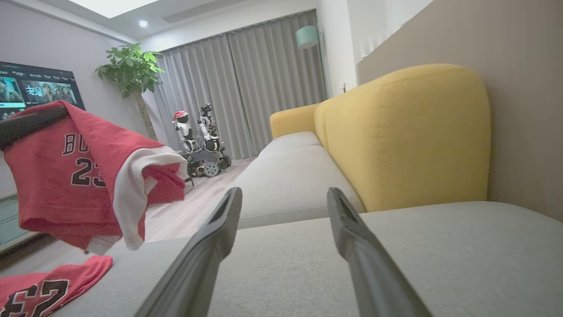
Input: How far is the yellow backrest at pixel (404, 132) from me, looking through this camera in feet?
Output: around 2 feet
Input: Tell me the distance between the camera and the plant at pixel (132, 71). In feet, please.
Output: around 9 feet
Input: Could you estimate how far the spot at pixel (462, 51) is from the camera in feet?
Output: around 2 feet
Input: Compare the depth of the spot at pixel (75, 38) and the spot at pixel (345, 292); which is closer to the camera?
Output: the spot at pixel (345, 292)
